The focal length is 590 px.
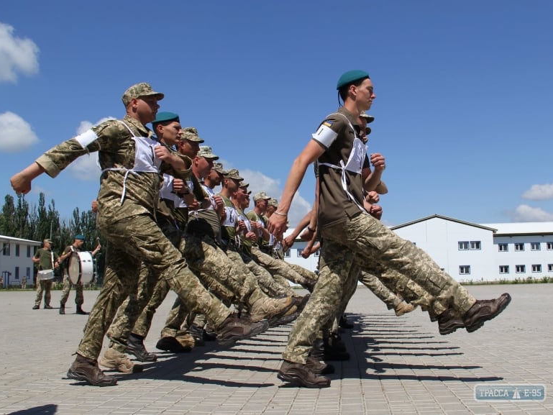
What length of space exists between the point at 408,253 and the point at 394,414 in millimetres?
1345

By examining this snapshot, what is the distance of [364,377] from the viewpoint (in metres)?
5.19

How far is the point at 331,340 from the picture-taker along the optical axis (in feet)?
20.8

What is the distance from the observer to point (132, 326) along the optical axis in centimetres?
597

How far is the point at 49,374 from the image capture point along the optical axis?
218 inches

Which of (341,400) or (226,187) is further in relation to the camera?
(226,187)

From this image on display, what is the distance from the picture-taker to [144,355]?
6.39 meters

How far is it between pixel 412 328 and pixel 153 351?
483 cm

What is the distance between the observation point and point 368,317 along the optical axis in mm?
13324

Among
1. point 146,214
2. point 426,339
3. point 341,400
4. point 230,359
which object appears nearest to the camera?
point 341,400

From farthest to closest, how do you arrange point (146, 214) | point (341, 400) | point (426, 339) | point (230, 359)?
point (426, 339) → point (230, 359) → point (146, 214) → point (341, 400)

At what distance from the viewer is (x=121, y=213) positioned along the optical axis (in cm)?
483

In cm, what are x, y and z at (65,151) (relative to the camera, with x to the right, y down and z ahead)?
(-165, -44, 459)

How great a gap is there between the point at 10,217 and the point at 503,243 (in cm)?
6199

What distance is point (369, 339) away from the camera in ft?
28.1

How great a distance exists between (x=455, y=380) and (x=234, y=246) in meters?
4.43

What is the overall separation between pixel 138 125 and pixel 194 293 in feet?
5.28

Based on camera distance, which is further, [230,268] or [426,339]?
[426,339]

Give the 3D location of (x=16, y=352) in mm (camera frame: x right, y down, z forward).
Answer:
(-3248, 1809, 7373)

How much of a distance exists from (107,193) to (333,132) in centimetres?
194

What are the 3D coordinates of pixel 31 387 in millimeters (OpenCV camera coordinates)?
(-2014, 1477, 4841)

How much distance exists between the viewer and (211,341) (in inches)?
335
